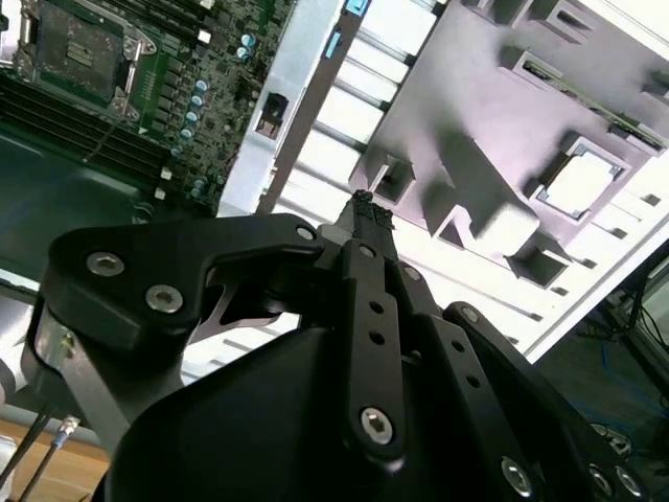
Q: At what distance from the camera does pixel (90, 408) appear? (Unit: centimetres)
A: 7.0 cm
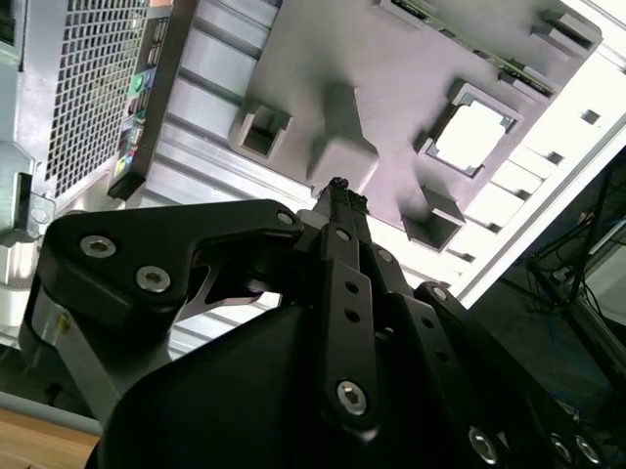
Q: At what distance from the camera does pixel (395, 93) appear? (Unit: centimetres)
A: 30.3 cm
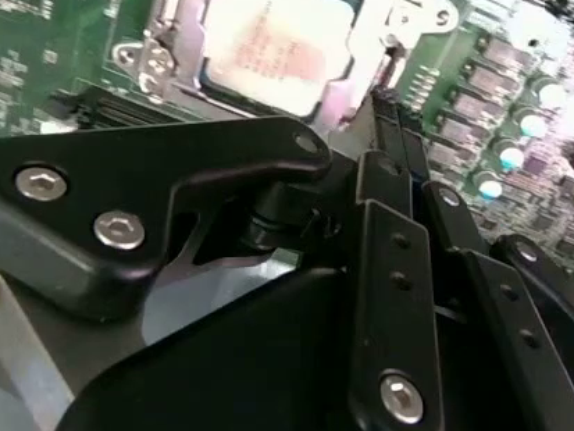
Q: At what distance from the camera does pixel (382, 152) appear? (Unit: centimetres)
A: 13.1 cm
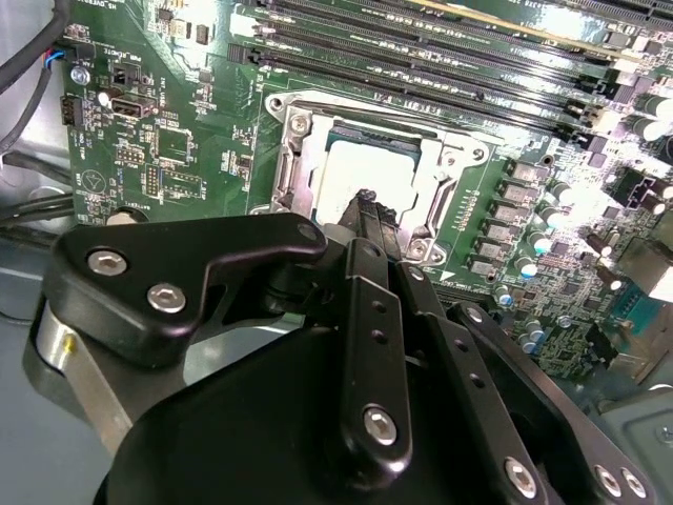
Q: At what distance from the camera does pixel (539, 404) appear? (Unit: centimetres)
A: 9.3 cm
